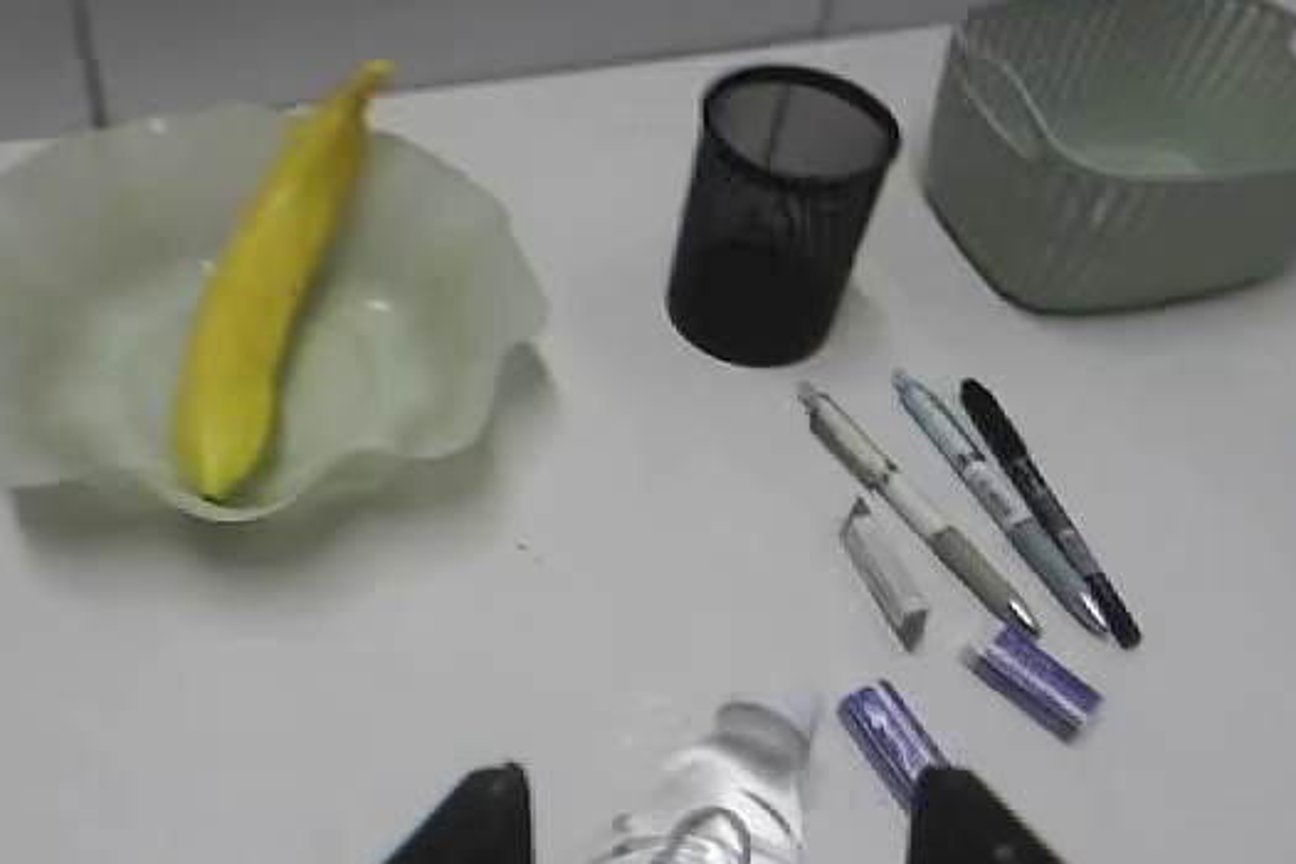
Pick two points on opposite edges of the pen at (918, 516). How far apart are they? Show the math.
True size ≈ 14.4 cm
Endpoints: (798, 391), (1031, 633)
Size in pixels = √((1031 − 798)² + (633 − 391)²) = 336 px
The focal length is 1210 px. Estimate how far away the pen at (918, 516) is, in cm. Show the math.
Distance = focal length × true size / size in pixels = 1210 × 14.4 / 336 = 51.9 cm
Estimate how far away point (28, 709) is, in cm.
38.6
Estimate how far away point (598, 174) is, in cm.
60.8
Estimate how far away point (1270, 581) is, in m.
0.507
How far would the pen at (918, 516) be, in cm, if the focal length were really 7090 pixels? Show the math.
Distance = focal length × true size / size in pixels = 7090 × 14.4 / 336 = 303.9 cm
